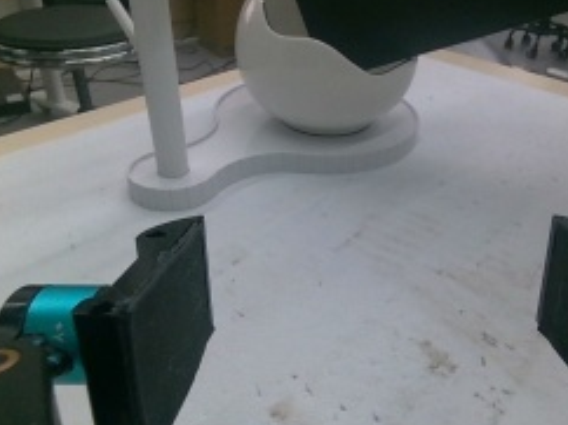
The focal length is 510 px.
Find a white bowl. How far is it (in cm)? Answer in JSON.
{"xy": [310, 88], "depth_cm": 34.0}
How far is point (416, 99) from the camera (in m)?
0.504
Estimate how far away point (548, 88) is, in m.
0.602
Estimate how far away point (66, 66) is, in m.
0.984
